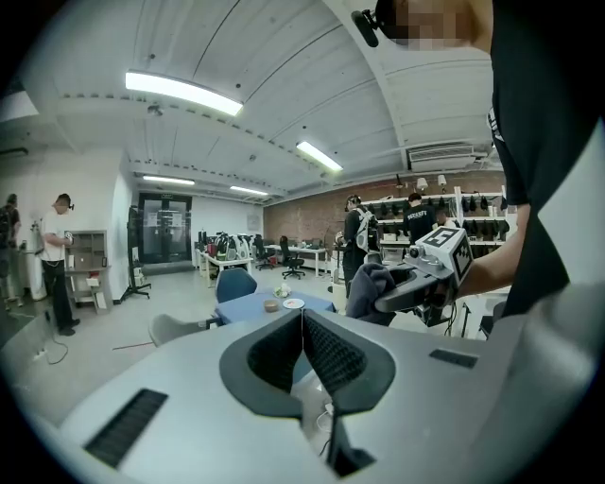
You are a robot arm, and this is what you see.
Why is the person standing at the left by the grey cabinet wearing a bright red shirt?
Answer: The shirt on the person by the cabinet is white, not bright red.
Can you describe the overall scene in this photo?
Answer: This is a wide fisheye view of a large indoor workspace with a white ceiling and long strip lights. Several people are standing around the room, and there are tables, chairs and shelves. Dark gripper jaws are in the foreground, and someone close to the camera on the right is holding another device.
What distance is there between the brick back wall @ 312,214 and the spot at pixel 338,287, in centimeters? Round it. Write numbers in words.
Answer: Three hundred nineteen centimetres.
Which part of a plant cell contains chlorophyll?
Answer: The chloroplasts
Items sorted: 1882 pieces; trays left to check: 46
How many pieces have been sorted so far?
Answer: So far, 1882 pieces have been sorted.
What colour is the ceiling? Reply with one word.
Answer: White
